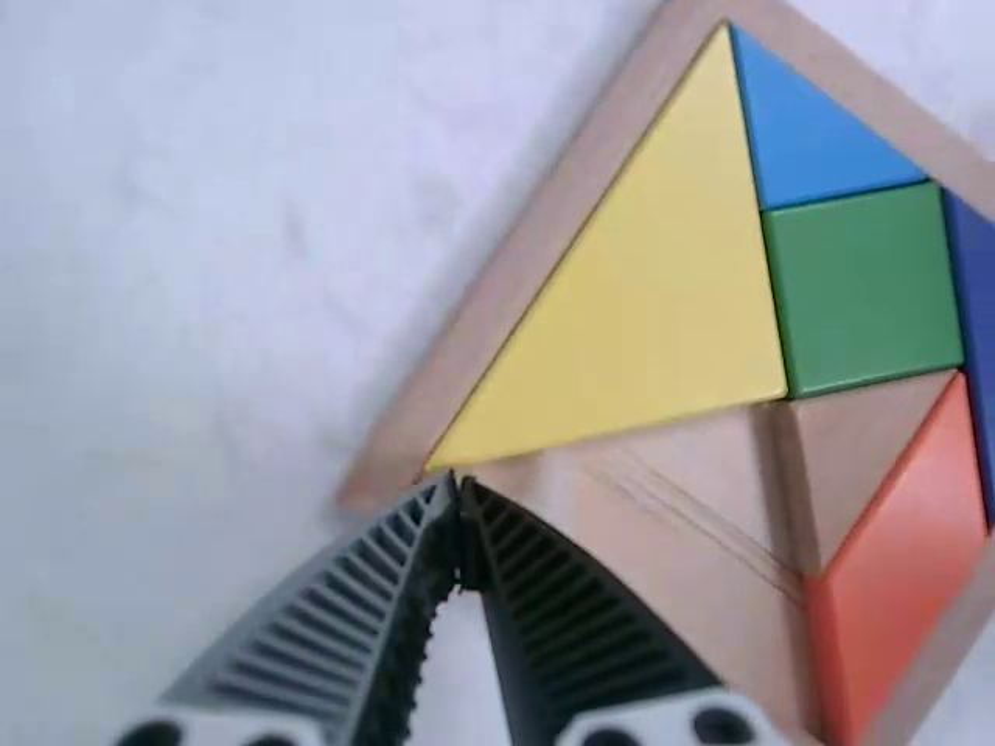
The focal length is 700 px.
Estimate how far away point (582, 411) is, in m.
0.129
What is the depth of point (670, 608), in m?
0.135
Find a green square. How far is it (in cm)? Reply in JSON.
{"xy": [865, 296], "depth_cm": 13.2}
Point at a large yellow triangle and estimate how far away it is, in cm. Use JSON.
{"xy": [650, 327], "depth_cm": 13.1}
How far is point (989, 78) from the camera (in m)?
0.138
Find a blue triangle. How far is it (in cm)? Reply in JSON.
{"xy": [813, 148], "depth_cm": 13.2}
